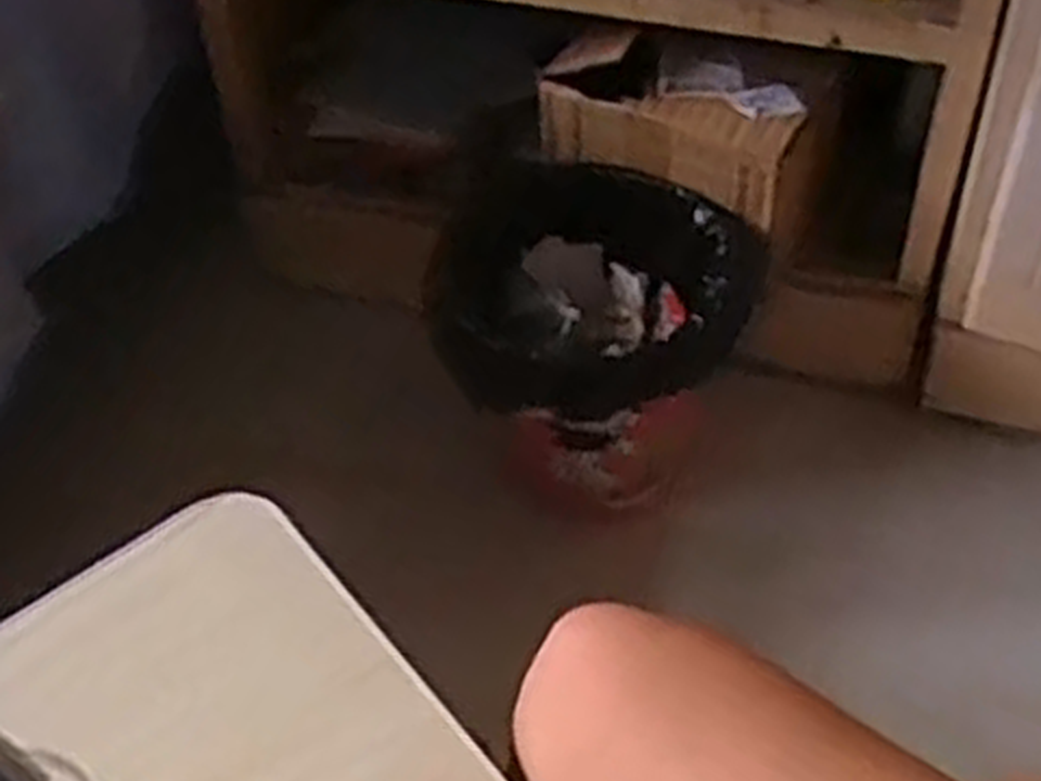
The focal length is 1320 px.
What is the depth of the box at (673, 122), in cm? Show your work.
Endpoints: (540, 76), (785, 164)
True span ≈ 23.3 cm
Span in pixels = √((785 - 540)² + (164 - 76)²) = 260 px
Distance = focal length × true span / span in pixels = 1320 × 23.3 / 260 = 118.3 cm
